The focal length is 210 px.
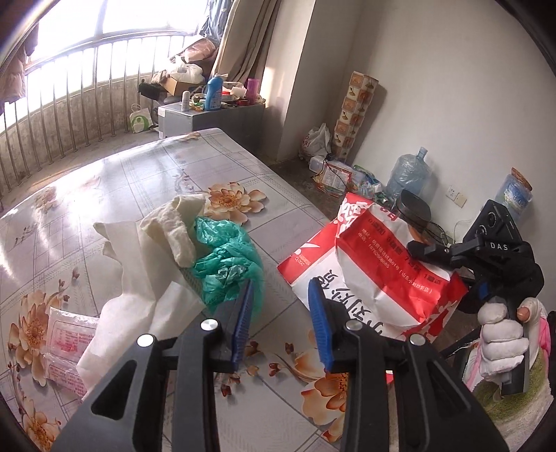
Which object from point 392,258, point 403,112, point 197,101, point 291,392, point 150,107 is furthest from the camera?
point 150,107

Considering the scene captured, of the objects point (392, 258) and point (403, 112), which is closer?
point (392, 258)

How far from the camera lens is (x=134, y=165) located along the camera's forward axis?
0.311 m

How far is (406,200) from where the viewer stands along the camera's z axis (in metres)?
1.062

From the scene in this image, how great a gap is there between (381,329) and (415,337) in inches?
4.31

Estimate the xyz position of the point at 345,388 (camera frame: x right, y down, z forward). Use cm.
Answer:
(5.9, 13.4, 14.4)

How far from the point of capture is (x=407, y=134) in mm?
1233

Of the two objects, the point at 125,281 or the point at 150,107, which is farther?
the point at 150,107

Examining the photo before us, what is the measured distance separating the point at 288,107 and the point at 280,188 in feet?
3.598

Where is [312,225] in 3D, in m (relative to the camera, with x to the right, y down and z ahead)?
(0.048, -0.012, 0.291)

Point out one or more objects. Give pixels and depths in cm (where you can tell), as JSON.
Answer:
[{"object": "flowered table", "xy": [139, 181], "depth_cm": 28.6}, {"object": "black cooker", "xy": [415, 209], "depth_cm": 102.8}, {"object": "water jug", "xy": [410, 174]}, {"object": "cluttered cabinet", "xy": [215, 115], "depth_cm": 90.0}, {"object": "crumpled green plastic bag", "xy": [226, 261], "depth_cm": 16.2}]

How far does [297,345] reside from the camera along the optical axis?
171 mm

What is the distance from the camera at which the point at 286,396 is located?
13.6 centimetres

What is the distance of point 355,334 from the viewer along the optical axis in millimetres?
69

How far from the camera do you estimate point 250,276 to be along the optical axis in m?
0.157

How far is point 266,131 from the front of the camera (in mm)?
1362

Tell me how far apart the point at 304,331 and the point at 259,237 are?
0.399 ft

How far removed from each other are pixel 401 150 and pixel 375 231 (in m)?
1.555
